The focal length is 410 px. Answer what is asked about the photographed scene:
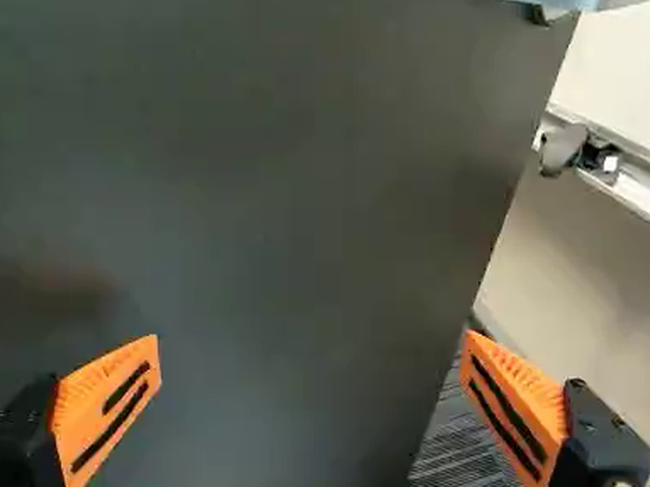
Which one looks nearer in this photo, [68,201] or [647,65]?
[68,201]

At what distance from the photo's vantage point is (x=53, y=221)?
14.0cm

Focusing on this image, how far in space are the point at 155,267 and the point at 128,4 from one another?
0.104 meters

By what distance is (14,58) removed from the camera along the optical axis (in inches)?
4.43

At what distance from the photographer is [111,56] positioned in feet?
0.423

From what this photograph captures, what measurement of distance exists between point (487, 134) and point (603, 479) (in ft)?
0.981

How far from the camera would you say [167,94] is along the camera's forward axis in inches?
5.82

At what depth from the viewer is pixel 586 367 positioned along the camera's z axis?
1.015m

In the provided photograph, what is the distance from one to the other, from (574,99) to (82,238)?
35.65 inches

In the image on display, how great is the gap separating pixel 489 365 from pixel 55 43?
0.610 feet

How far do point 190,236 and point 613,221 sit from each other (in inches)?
38.73

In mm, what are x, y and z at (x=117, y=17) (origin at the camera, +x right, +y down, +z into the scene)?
(-67, -73, 126)

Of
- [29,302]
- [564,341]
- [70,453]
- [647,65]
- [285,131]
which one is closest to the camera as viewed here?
[70,453]

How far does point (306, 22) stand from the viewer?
0.177 m

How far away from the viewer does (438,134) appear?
30.0cm

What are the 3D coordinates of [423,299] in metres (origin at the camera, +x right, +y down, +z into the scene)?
(0.105, 0.060, 0.442)

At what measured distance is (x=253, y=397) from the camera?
297 mm

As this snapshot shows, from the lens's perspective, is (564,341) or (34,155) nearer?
(34,155)

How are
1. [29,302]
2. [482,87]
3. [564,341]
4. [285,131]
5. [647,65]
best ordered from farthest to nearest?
1. [564,341]
2. [647,65]
3. [482,87]
4. [285,131]
5. [29,302]

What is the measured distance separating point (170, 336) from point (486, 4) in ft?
0.909

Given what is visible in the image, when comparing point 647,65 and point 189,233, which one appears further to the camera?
point 647,65

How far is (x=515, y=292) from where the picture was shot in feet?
3.954

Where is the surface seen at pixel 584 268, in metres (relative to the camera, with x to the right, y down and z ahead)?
(0.607, 0.059, 0.982)
